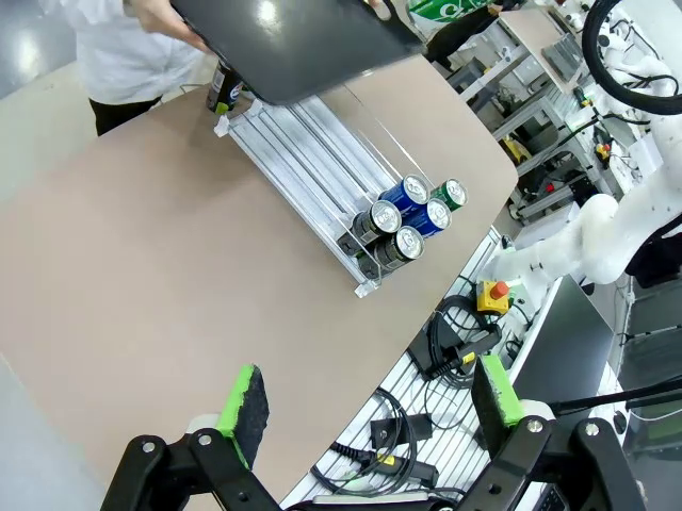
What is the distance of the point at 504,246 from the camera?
111.1 centimetres

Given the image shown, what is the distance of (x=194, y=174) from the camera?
0.567 metres

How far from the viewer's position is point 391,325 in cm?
65.7

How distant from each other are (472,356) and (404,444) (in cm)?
26.6

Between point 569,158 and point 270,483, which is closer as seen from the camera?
point 270,483

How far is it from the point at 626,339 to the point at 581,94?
2295mm

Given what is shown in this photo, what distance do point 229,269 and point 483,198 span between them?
2.123 feet

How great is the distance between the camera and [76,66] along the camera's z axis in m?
1.353

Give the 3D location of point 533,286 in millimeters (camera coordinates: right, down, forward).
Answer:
(516, 71, 946)

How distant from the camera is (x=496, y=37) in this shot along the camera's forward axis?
317.6 centimetres

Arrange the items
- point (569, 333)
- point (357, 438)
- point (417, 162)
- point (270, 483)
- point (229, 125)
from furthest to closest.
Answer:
1. point (569, 333)
2. point (417, 162)
3. point (357, 438)
4. point (229, 125)
5. point (270, 483)

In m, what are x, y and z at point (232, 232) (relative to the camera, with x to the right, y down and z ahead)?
(-0.164, -0.042, 0.571)

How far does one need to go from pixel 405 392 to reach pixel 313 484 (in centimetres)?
28.7

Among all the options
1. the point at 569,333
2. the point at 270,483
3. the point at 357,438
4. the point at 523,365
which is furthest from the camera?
the point at 569,333

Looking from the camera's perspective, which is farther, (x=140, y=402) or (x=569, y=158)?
(x=569, y=158)

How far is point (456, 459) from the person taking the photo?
2.634ft

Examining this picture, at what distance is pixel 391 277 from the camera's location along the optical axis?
0.689 metres

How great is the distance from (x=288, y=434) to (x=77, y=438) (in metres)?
0.298

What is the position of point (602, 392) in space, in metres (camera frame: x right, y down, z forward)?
(0.905, 0.457, 1.063)

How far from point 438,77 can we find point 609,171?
171.2 cm

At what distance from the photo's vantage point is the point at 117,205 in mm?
493

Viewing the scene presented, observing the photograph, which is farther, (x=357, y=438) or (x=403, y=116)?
(x=403, y=116)

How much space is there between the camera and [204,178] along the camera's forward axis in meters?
0.572
